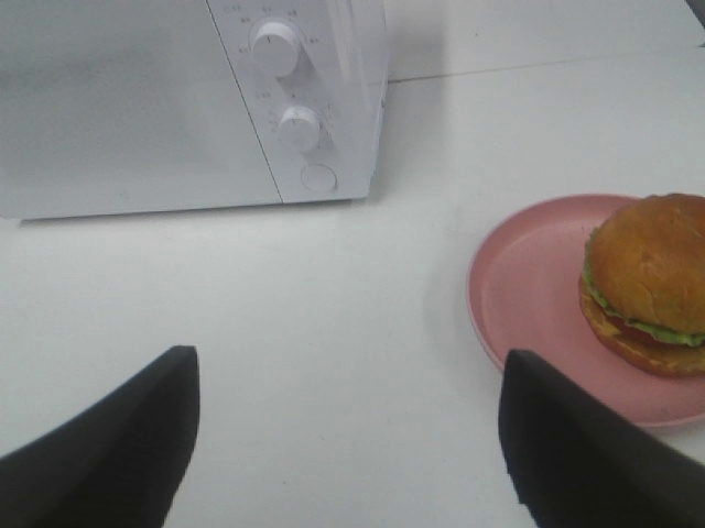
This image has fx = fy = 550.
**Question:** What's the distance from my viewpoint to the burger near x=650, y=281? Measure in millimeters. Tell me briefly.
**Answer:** The camera is 346mm from the burger near x=650, y=281.

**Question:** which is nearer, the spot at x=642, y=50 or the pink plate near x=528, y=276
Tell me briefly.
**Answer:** The pink plate near x=528, y=276 is closer to the camera.

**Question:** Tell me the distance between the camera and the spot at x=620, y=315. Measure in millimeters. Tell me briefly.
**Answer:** It's about 369mm away.

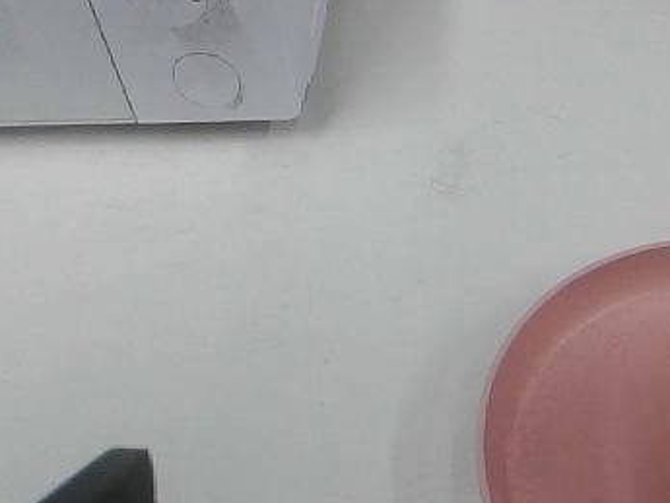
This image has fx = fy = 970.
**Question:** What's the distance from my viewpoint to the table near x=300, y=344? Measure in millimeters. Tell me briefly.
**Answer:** The camera is 451mm from the table near x=300, y=344.

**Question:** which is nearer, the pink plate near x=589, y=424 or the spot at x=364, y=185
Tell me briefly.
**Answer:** The pink plate near x=589, y=424 is closer to the camera.

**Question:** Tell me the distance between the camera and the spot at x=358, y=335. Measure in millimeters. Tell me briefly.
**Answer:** It's about 450mm away.

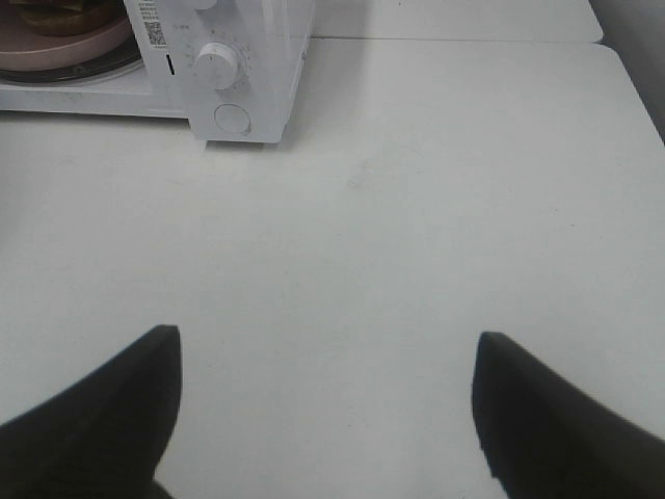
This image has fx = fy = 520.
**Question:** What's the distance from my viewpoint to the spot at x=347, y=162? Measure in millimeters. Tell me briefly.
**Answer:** The camera is 537mm from the spot at x=347, y=162.

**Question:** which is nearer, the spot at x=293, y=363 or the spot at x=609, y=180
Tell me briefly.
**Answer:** The spot at x=293, y=363 is closer to the camera.

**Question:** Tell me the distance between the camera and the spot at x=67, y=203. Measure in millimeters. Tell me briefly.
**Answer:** It's about 512mm away.

